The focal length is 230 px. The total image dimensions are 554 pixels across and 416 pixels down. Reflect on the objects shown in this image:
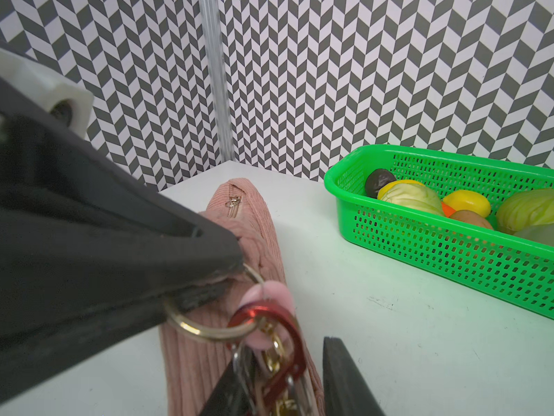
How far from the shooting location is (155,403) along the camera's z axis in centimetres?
20.0

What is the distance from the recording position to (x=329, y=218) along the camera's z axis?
452mm

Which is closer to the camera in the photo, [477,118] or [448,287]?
[448,287]

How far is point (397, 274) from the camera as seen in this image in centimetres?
32.6

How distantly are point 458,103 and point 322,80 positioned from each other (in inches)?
9.67

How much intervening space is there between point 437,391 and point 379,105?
1.426ft

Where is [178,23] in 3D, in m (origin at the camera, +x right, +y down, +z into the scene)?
(-0.225, -0.388, 0.524)

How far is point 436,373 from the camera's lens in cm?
22.2

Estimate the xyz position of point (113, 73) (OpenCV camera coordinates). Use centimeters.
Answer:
(-31.6, -24.1, 43.9)

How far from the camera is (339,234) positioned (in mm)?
404

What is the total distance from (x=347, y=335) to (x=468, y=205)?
30.8 cm

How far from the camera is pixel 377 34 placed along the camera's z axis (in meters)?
0.433

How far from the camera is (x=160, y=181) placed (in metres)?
0.573

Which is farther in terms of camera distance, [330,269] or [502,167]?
[502,167]

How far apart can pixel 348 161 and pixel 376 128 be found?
0.116 meters

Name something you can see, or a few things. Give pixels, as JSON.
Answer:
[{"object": "gold ring", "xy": [206, 331]}]

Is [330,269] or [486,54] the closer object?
[330,269]

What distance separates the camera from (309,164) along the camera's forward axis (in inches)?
23.62
